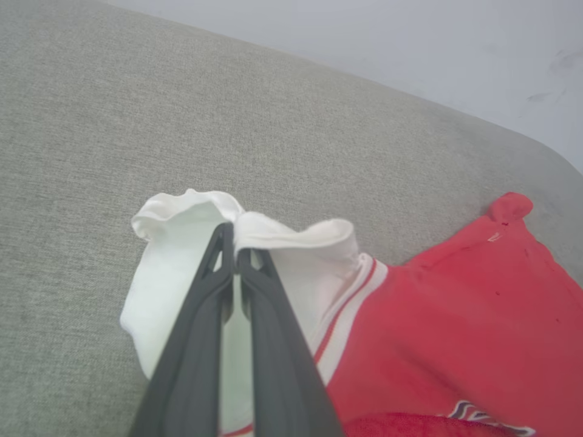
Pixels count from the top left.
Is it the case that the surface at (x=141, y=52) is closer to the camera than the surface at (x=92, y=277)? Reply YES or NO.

NO

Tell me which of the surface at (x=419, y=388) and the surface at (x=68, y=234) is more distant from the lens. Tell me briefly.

The surface at (x=419, y=388) is more distant.

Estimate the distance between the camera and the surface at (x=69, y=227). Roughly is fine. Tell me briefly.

Close to 155 mm.

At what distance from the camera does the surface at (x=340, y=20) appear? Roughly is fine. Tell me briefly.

That's 554 mm.

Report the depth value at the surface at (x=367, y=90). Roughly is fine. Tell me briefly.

407 mm, roughly.

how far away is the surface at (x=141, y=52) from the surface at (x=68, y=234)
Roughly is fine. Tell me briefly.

approx 219 mm

